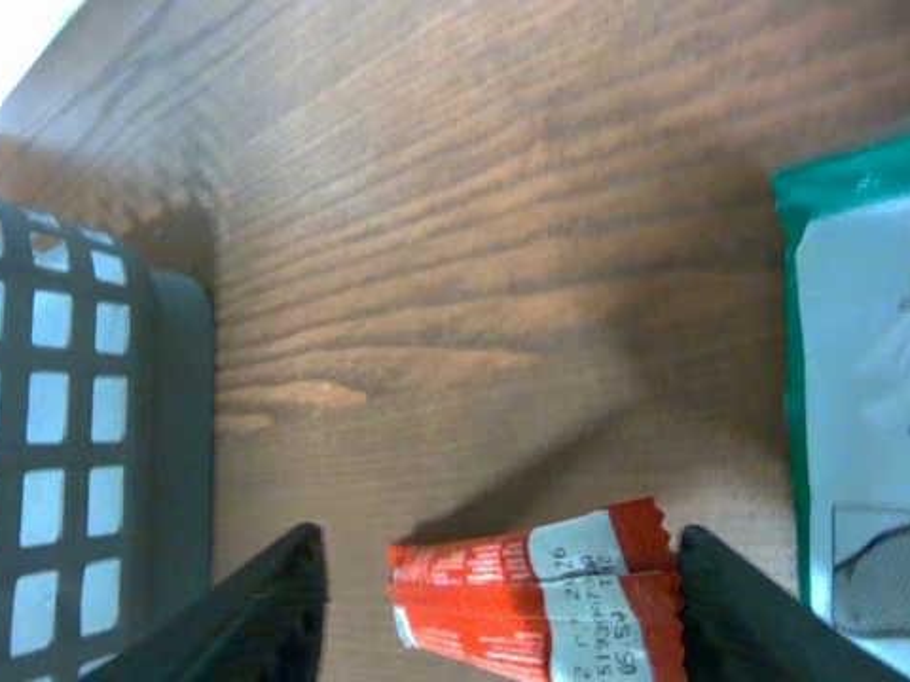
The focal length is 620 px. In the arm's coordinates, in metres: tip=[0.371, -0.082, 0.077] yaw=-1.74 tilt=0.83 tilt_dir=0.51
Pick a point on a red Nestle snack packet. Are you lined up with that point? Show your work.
Red Nestle snack packet: pixel (611, 542)
Where the gripper would land, going straight down: (667, 510)
Error right in the picture ~ 0.010 m (measured in the arm's xy plane; from this camera angle, the point appears left of the landing spot)
Error up in the picture ~ 0.000 m
Picture right, in the arm's axes = (cos(yaw), sin(yaw)) = (cos(-1.74), sin(-1.74)) = (-0.168, -0.986)
Picture up, in the arm's axes = (-sin(yaw), cos(yaw)) = (0.986, -0.168)
Move = error right * picture right + error up * picture up = 0.010 * (-0.168, -0.986) + 0.000 * (0.986, -0.168) = (-0.002, -0.010) m
Target = tip + move = (0.371, -0.082) + (-0.002, -0.010) = (0.369, -0.092) m
Distance to move = sqrt((-0.002)**2 + (-0.010)**2) = 0.010 m
Lined up (within 0.02 m)? 0.010 < 0.02, so yes
